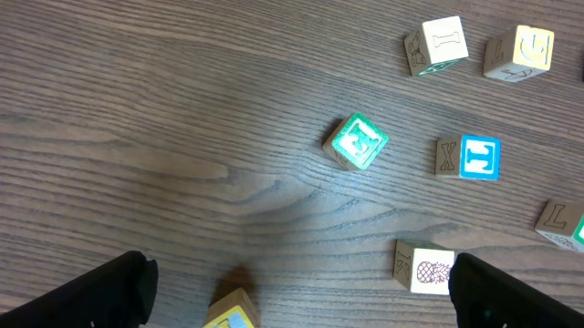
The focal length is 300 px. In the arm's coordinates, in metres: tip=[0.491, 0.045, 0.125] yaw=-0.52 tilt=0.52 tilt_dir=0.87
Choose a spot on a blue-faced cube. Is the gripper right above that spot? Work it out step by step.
Blue-faced cube: pixel (467, 153)
Where the gripper would land: (272, 219)
Error right in the image ≈ 0.136 m
Error up in the image ≈ 0.050 m
Image right, in the arm's axes = (cos(yaw), sin(yaw)) = (cos(-0.52), sin(-0.52)) = (0.868, -0.497)
Image up, in the arm's axes = (-sin(yaw), cos(yaw)) = (0.497, 0.868)
Move = error right * image right + error up * image up = 0.136 * (0.868, -0.497) + 0.050 * (0.497, 0.868) = (0.143, -0.024) m
Goal = tip + move = (0.491, 0.045) + (0.143, -0.024) = (0.634, 0.021) m
Length of the move = sqrt(0.143^2 + (-0.024)^2) = 0.145 m
Lined up (within 0.02 m)? 0.145 >= 0.02, so no
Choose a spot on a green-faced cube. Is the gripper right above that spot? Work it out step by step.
Green-faced cube: pixel (356, 142)
Where the gripper would land: (272, 219)
Error right in the image ≈ 0.053 m
Error up in the image ≈ 0.056 m
Image right, in the arm's axes = (cos(yaw), sin(yaw)) = (cos(-0.52), sin(-0.52)) = (0.868, -0.497)
Image up, in the arm's axes = (-sin(yaw), cos(yaw)) = (0.497, 0.868)
Move = error right * image right + error up * image up = 0.053 * (0.868, -0.497) + 0.056 * (0.497, 0.868) = (0.074, 0.022) m
Goal = tip + move = (0.491, 0.045) + (0.074, 0.022) = (0.565, 0.067) m
Length of the move = sqrt(0.074^2 + 0.022^2) = 0.077 m
Lined up (within 0.02 m)? 0.077 >= 0.02, so no
